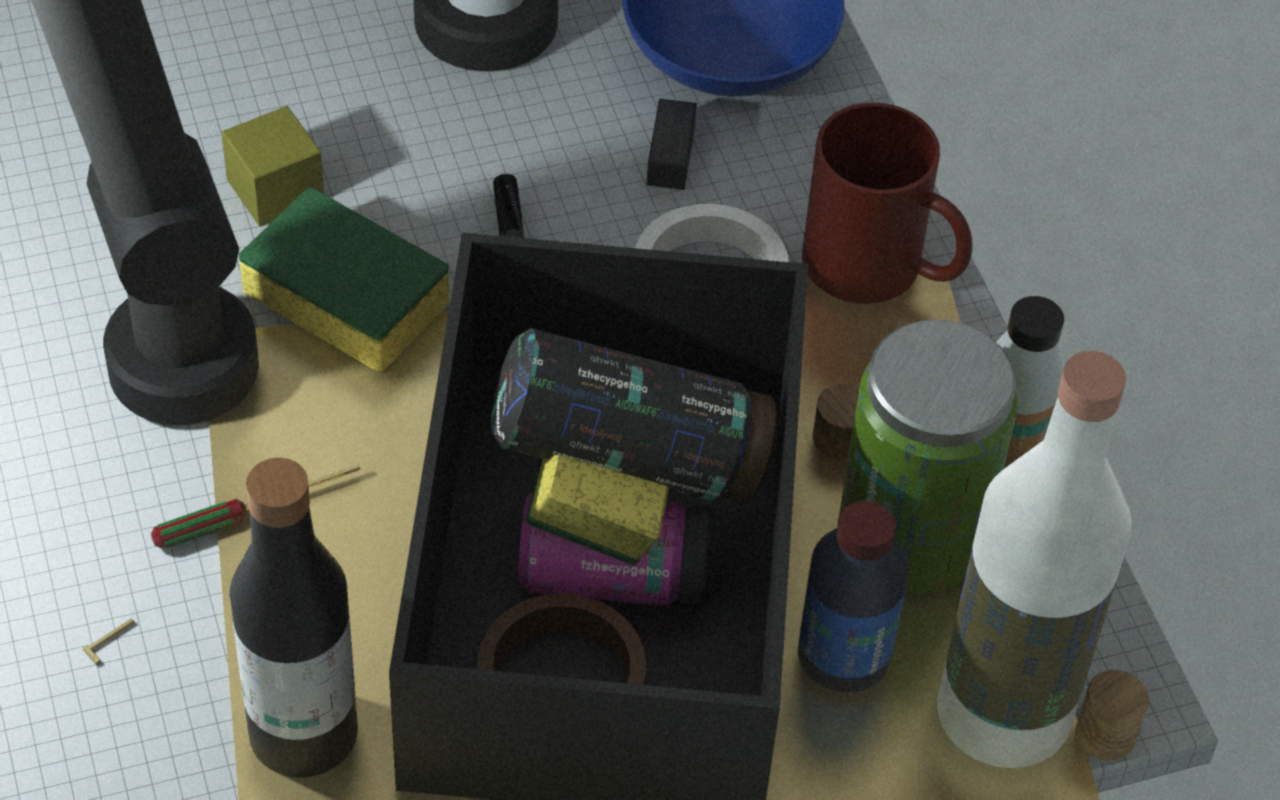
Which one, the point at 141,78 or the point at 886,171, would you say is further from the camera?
the point at 886,171

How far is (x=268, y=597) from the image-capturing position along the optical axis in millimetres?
1404

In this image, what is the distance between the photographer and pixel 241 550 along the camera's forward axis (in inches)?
63.61

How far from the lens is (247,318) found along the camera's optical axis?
167.7cm

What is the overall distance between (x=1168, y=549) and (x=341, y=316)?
1.191 metres

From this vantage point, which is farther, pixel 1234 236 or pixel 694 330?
pixel 1234 236

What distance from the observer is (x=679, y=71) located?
1.810 metres

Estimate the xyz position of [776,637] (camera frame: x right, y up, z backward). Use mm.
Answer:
(71, -123, -1450)

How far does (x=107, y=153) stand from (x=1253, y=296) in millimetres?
1615

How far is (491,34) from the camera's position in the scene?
1836mm

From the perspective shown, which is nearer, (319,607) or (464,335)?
(319,607)

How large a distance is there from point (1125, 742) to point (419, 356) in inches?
19.12

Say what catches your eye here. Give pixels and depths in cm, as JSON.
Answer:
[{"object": "sponge", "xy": [345, 279], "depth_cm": 169.6}, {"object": "bowl", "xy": [734, 40], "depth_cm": 188.5}]

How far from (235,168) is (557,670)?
41.1cm

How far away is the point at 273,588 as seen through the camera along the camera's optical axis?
4.594 feet

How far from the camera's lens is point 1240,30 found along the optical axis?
3074 millimetres

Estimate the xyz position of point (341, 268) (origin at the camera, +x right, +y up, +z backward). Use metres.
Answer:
(-0.181, 0.080, -1.701)

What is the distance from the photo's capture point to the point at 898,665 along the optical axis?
158.5 centimetres
